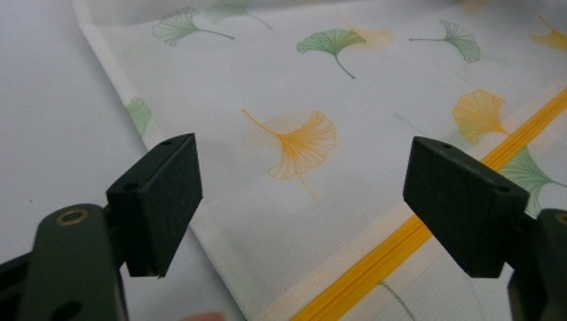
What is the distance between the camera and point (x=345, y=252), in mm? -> That's 133 millimetres.
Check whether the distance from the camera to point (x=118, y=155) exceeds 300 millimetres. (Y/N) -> N
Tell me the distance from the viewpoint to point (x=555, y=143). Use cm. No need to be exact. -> Roughly 18 centimetres from the viewpoint.
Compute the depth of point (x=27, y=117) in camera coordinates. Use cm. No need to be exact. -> That's 17 centimetres.
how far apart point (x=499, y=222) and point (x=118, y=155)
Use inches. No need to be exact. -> Around 7 inches, point to point.
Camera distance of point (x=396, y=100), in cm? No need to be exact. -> Maybe 20 centimetres.
